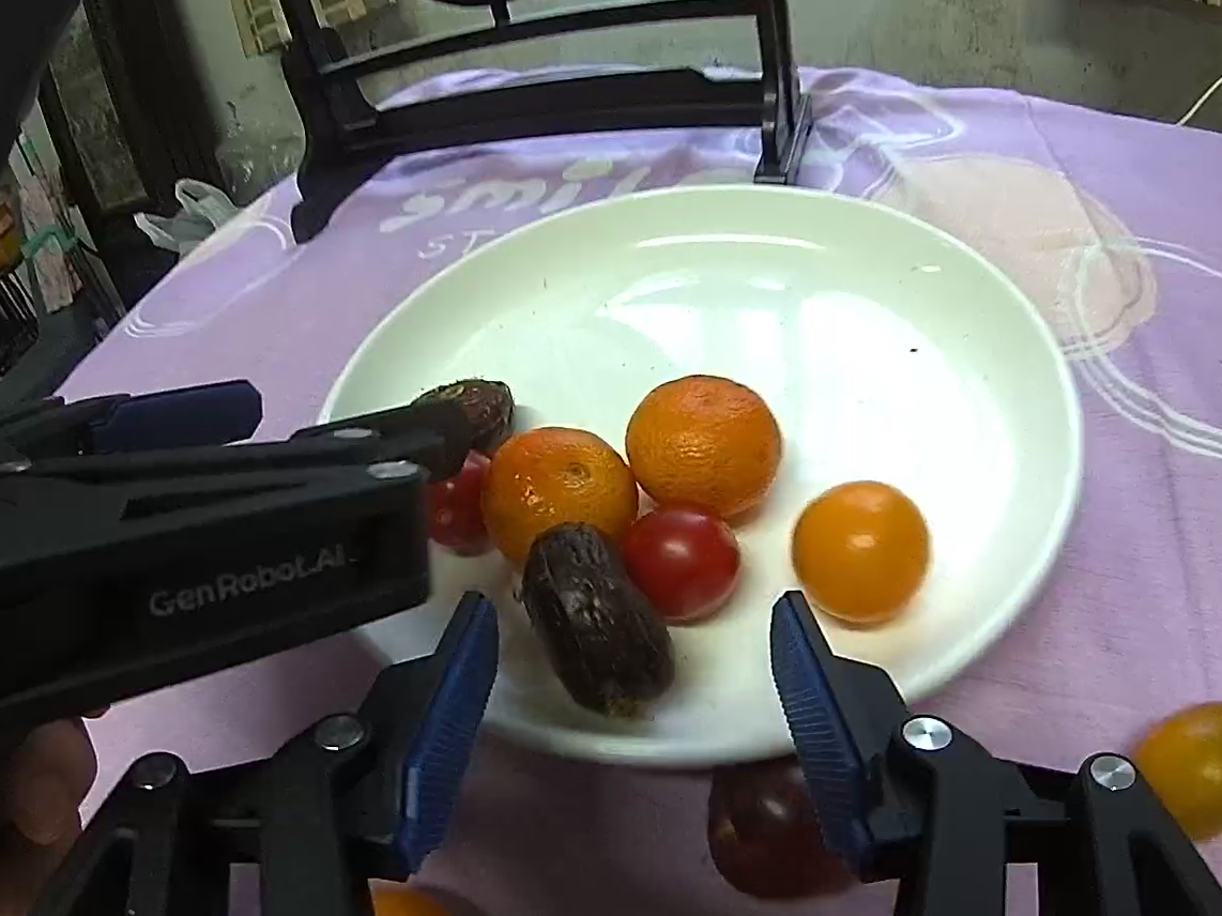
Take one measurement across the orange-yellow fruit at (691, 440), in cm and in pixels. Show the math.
Physical size ≈ 4.3 cm
Opposite edges: (628, 426), (779, 460)
Size in the image = √((779 - 628)² + (460 - 426)²) = 155 px
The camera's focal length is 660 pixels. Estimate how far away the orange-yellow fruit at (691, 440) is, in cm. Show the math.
Distance = focal length × physical size / size in the image = 660 × 4.3 / 155 = 18.3 cm
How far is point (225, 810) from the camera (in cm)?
6.2
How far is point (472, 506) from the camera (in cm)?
18.6
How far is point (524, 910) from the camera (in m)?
0.131
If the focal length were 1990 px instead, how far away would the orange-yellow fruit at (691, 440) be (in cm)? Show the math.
Distance = focal length × physical size / size in the image = 1990 × 4.3 / 155 = 55.2 cm
